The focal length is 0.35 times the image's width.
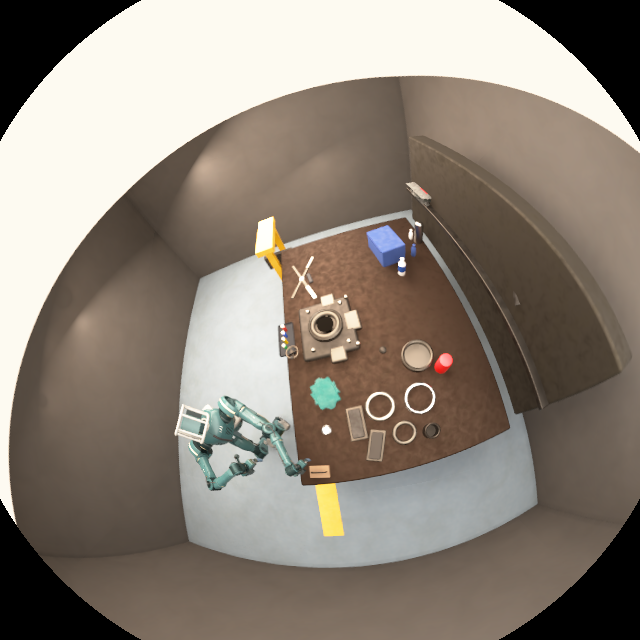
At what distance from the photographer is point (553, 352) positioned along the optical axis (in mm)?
646

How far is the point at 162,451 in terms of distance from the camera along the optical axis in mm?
2079

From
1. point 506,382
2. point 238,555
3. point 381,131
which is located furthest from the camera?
point 381,131

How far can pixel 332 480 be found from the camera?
1212 mm

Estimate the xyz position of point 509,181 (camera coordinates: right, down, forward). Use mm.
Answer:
(1527, -1116, 1055)

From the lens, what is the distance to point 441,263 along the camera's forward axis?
107.33 inches

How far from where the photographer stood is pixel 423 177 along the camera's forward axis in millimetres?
1517

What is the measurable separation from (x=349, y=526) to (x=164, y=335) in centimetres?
354.0

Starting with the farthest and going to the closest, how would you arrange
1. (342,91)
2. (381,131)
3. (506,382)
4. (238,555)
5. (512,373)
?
(381,131)
(342,91)
(238,555)
(506,382)
(512,373)

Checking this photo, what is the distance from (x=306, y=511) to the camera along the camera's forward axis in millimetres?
1688

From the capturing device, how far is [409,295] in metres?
1.750

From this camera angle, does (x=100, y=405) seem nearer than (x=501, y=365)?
No

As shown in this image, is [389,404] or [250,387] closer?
[389,404]

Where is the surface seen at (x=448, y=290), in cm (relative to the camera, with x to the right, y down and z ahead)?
(110.2, -25.3, 166.5)

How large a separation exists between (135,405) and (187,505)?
1.572 metres

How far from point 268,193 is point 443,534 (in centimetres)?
484.4

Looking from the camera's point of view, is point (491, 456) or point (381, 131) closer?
point (491, 456)

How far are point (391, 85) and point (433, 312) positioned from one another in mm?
3023

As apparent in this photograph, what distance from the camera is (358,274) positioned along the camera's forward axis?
2005mm

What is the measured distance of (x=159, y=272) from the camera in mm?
2971

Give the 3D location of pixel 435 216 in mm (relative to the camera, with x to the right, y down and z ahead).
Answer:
(969, -869, 1540)

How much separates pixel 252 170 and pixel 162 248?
2.100m

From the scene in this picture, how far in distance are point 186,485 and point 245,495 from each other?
3.403 ft
